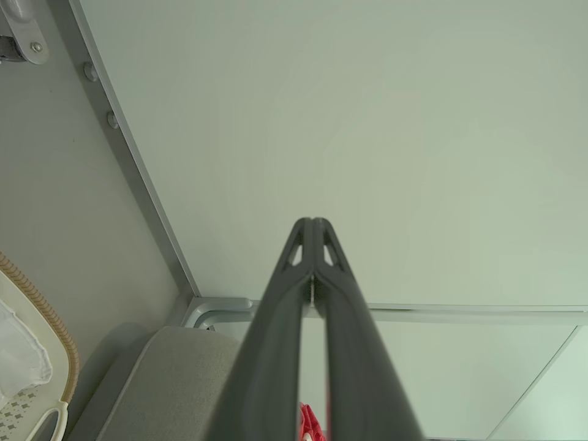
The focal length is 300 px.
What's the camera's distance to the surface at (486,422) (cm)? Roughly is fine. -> 116 cm.
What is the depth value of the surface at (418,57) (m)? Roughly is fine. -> 0.46 m.
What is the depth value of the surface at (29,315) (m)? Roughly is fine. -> 0.38 m.
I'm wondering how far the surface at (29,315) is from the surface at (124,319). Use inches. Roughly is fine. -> 15 in.
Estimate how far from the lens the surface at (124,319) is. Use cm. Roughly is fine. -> 73 cm.
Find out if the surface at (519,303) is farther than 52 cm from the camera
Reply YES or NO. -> YES.
